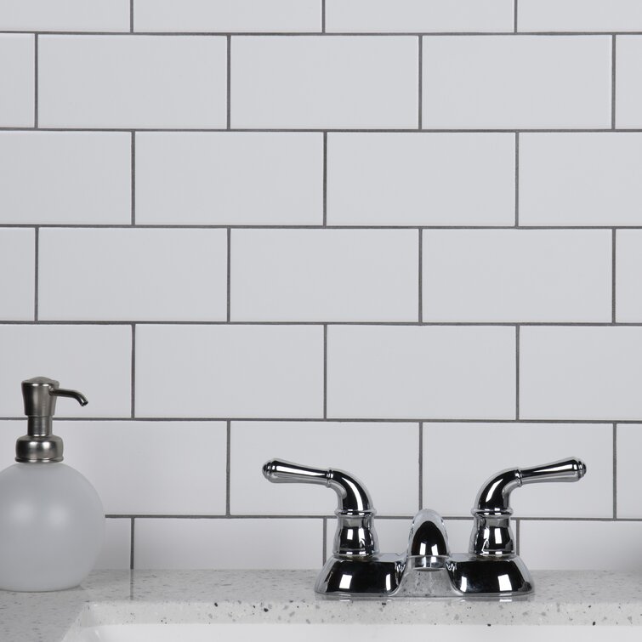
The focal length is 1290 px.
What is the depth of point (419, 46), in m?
1.036
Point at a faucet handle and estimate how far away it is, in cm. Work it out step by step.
Pixel: (499, 502)
Endpoints: (469, 548), (576, 458)
Apparent size = √((576 − 469)² + (548 − 458)²) = 140 px
Physical size ≈ 10.2 cm
Distance = focal length × physical size ÷ apparent size = 1290 × 10.2 ÷ 140 = 94.0 cm
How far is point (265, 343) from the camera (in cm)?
103.6
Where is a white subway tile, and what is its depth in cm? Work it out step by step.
Pixel: (321, 456)
Endpoints: (230, 466), (417, 464)
Apparent size = √((417 − 230)² + (466 − 464)²) = 187 px
Physical size ≈ 15.0 cm
Distance = focal length × physical size ÷ apparent size = 1290 × 15.0 ÷ 187 = 103.5 cm
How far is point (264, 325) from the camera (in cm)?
103.7
